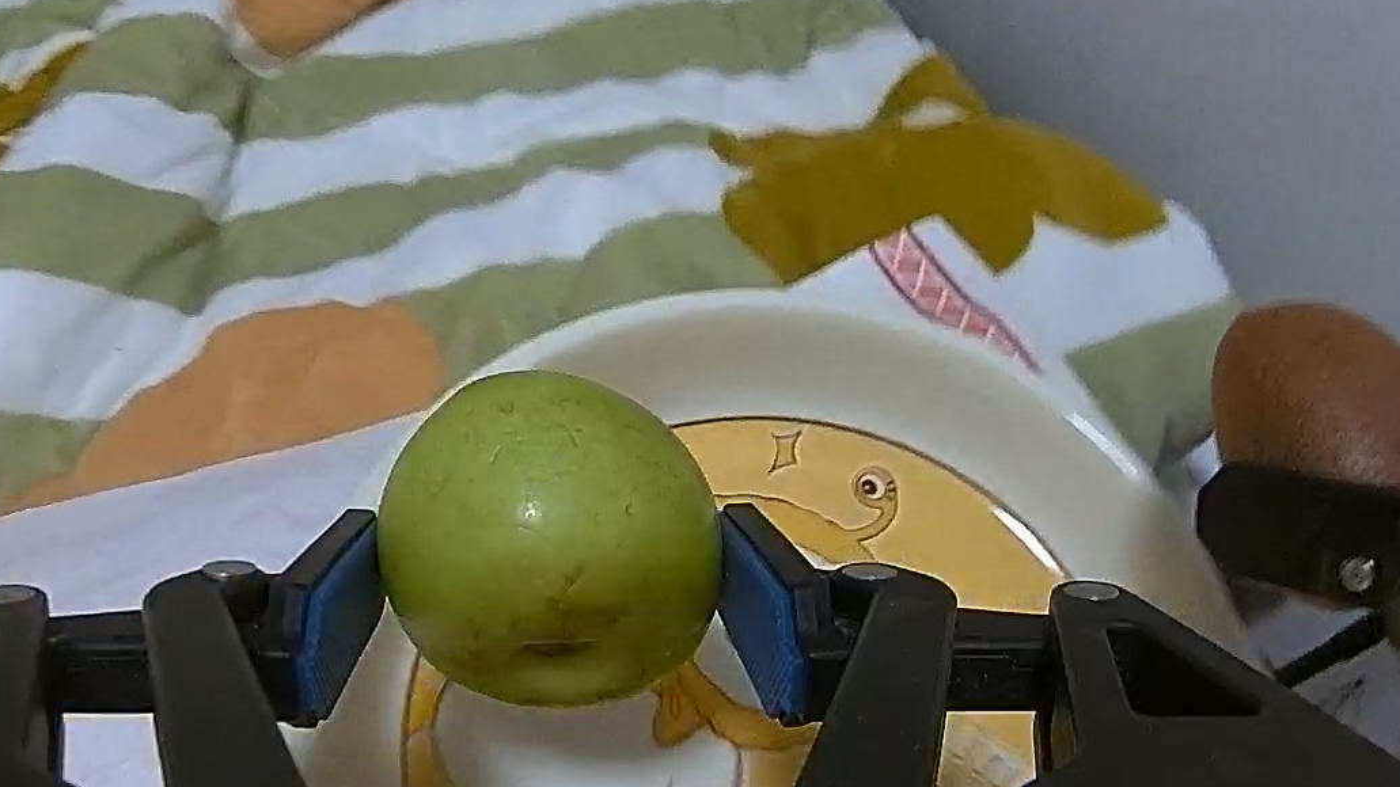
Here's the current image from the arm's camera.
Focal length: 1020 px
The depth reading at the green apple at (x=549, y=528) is 12.9 centimetres.
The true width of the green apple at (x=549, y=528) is 4.8 centimetres.
